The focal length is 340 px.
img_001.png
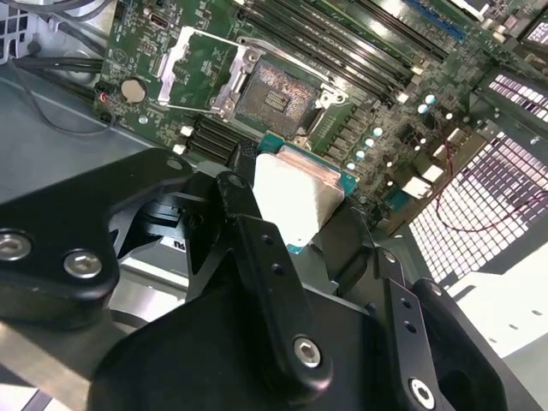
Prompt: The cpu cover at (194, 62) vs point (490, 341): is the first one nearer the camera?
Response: Yes.

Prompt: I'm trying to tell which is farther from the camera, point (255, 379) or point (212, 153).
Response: Point (212, 153).

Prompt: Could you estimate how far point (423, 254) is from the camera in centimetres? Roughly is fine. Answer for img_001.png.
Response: 29 centimetres.

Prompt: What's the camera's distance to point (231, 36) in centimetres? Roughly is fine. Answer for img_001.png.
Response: 27 centimetres.

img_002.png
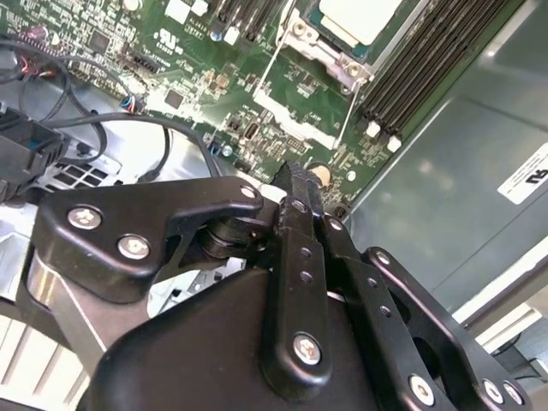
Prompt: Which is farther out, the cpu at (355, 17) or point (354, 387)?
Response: The cpu at (355, 17).

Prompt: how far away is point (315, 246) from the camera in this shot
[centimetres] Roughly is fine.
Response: 10 centimetres.

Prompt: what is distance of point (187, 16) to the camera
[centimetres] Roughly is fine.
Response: 22 centimetres.

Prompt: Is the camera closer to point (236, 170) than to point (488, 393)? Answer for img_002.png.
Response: No.

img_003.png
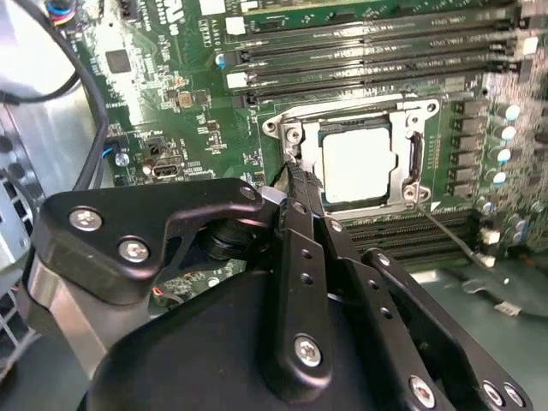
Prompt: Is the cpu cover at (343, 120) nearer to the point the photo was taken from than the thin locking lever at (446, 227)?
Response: Yes.

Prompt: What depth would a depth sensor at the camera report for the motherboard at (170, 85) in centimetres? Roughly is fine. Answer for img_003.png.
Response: 18 centimetres.

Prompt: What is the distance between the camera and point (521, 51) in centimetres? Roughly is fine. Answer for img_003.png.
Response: 17 centimetres.

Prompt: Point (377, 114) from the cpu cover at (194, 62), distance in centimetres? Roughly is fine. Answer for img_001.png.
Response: 16 centimetres.

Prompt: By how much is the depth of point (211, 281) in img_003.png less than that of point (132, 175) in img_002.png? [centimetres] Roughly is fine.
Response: 4 centimetres.

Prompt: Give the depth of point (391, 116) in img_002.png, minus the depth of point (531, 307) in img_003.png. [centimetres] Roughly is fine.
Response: 4 centimetres.

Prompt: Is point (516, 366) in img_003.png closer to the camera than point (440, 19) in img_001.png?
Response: Yes.

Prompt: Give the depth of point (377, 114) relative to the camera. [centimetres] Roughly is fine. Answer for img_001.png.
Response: 30 centimetres.

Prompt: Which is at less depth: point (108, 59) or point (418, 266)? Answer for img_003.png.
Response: Point (108, 59).

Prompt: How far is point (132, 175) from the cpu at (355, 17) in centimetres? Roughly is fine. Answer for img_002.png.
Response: 21 centimetres.

